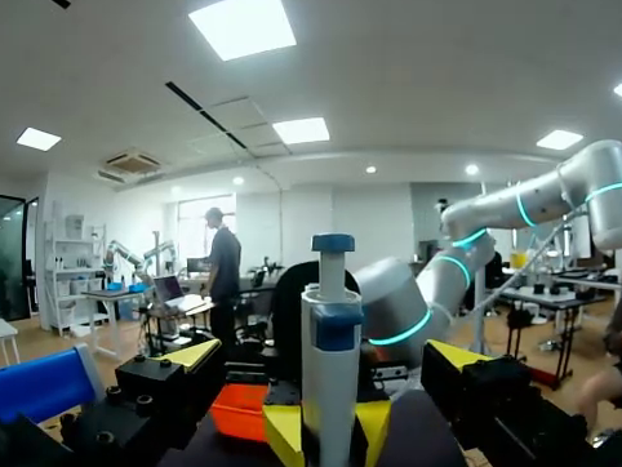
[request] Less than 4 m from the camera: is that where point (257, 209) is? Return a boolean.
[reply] false
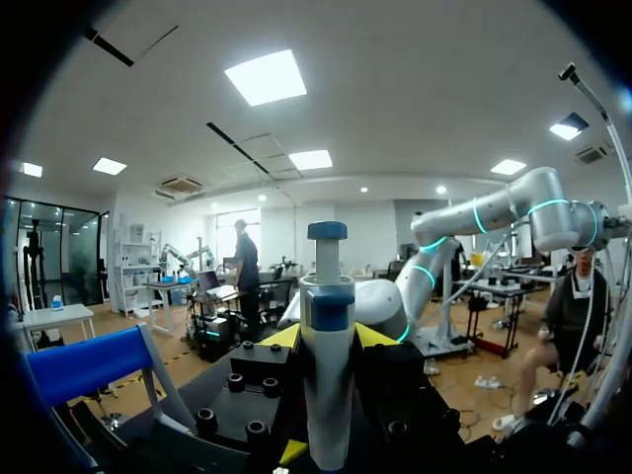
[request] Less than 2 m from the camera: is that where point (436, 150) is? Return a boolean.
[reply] false
